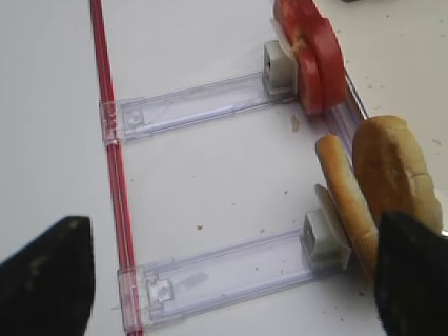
From the camera's view, does the tomato near <308, 75> add to the count of things on the gripper's left side?
(1) no
(2) yes
(1) no
If the arm must approach the red strip near <115, 152> from the side without crossing over the tomato near <308, 75> in the image, should it come from the left or right?
(1) right
(2) left
(2) left
Sweeping upward from the bottom border of the picture, would the tomato near <308, 75> be reached before the red strip near <115, 152>?
(1) no
(2) yes
(1) no
